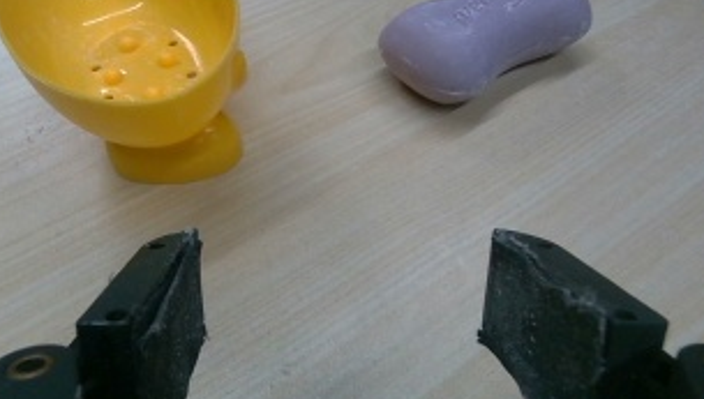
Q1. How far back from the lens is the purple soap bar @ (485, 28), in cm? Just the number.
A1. 20.1

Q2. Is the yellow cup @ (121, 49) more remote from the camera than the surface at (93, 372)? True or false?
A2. true

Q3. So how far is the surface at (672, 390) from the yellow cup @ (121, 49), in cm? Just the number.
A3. 19.5

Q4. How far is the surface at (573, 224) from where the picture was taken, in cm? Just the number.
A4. 18.1

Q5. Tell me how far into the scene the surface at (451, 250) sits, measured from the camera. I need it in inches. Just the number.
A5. 6.7

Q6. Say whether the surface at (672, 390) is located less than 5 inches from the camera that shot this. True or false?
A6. true

